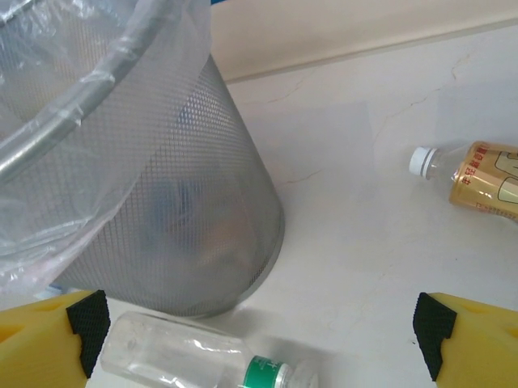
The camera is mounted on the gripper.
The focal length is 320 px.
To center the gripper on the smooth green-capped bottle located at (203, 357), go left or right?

Easy: left.

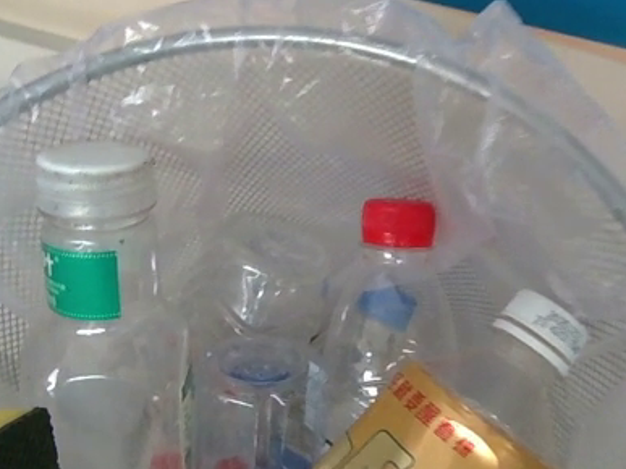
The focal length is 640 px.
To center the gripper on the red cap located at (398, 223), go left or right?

Easy: right.

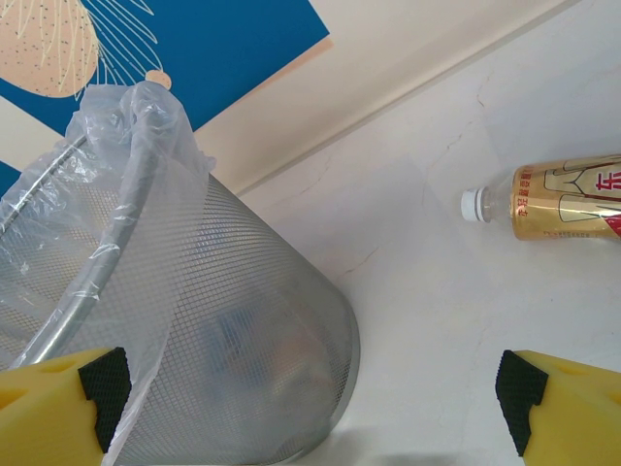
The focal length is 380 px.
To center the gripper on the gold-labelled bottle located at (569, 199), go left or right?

Easy: right.

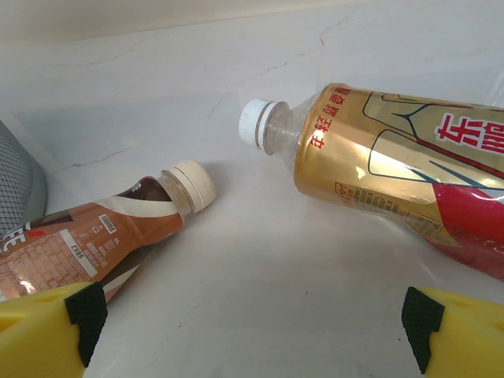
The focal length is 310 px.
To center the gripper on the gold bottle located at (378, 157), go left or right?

Easy: right.

